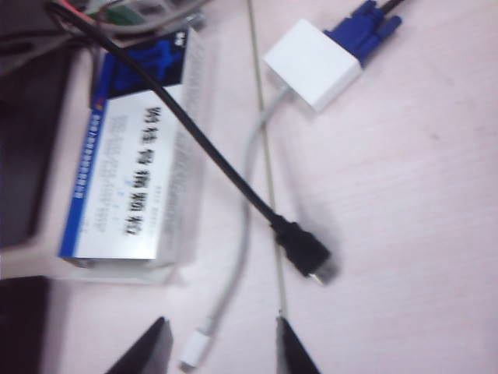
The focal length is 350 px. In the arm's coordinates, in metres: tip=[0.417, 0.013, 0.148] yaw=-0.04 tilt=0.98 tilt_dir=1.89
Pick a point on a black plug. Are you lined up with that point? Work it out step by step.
Black plug: at (308, 255)
Spot straight below the gripper: (336, 333)
Gap right in the picture ≈ -0.009 m
Gap up in the picture ≈ 0.040 m
Picture right, in the arm's axes = (cos(yaw), sin(yaw)) = (cos(-0.04), sin(-0.04)) = (0.999, -0.040)
Picture up, in the arm's axes = (-sin(yaw), cos(yaw)) = (0.040, 0.999)
Move = gap right × picture right + gap up × picture up = -0.009 × (0.999, -0.040) + 0.040 × (0.040, 0.999) = (-0.007, 0.040) m
Target = tip + move = (0.417, 0.013) + (-0.007, 0.040) = (0.410, 0.053) m
Distance to move = √((-0.007)² + 0.040²) = 0.041 m
Lined up (within 0.02 m)? 0.041 ≥ 0.02, so no
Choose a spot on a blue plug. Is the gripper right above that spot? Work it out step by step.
Blue plug: at (363, 31)
Spot straight below the gripper: (336, 333)
Gap right in the picture ≈ 0.035 m
Gap up in the picture ≈ 0.175 m
Picture right, in the arm's axes = (cos(yaw), sin(yaw)) = (cos(-0.04), sin(-0.04)) = (0.999, -0.040)
Picture up, in the arm's axes = (-sin(yaw), cos(yaw)) = (0.040, 0.999)
Move = gap right × picture right + gap up × picture up = 0.035 × (0.999, -0.040) + 0.175 × (0.040, 0.999) = (0.042, 0.173) m
Target = tip + move = (0.417, 0.013) + (0.042, 0.173) = (0.459, 0.186) m
Distance to move = √(0.042² + 0.173²) = 0.178 m
Lined up (within 0.02 m)? 0.178 ≥ 0.02, so no
